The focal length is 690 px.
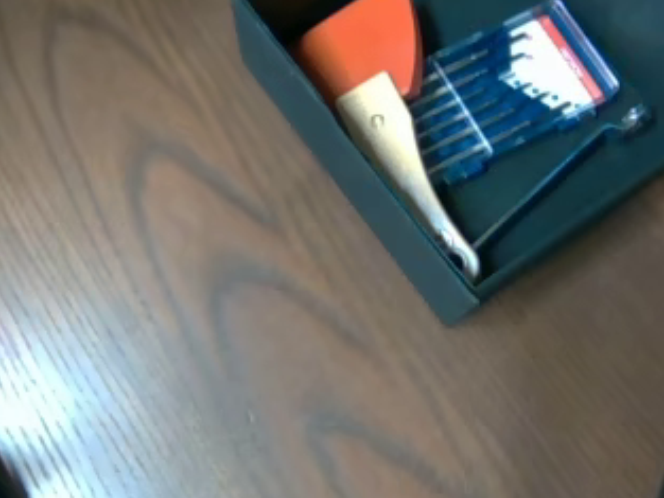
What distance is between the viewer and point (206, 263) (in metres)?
0.395

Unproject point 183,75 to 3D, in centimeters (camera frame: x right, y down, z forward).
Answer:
(-9.4, -10.9, 42.5)

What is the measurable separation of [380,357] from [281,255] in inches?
3.17

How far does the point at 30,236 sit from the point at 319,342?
0.183 m

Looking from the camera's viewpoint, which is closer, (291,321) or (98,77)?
(291,321)

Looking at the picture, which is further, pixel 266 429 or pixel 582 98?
pixel 582 98

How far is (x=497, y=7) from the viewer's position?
0.439 meters

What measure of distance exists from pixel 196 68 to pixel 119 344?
6.98 inches

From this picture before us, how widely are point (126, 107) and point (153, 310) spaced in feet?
0.428

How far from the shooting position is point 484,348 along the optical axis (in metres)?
0.389

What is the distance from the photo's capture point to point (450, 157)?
400 mm

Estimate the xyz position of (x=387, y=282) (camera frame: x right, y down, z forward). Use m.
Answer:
(0.030, 0.019, 0.396)

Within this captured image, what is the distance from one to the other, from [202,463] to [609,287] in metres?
0.246

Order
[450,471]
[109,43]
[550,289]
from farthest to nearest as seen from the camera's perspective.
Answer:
[109,43] → [550,289] → [450,471]

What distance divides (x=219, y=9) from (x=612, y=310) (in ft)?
0.973

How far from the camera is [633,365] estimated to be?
0.391 metres

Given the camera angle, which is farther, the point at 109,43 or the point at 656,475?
the point at 109,43

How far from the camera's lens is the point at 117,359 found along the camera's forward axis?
37.8 cm

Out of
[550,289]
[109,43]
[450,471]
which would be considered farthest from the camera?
[109,43]

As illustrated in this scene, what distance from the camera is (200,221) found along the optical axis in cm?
40.1

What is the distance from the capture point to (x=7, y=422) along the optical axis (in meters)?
0.367

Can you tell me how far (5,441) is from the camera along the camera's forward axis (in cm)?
36.4

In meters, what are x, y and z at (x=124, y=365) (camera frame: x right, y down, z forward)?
(-0.118, 0.066, 0.377)
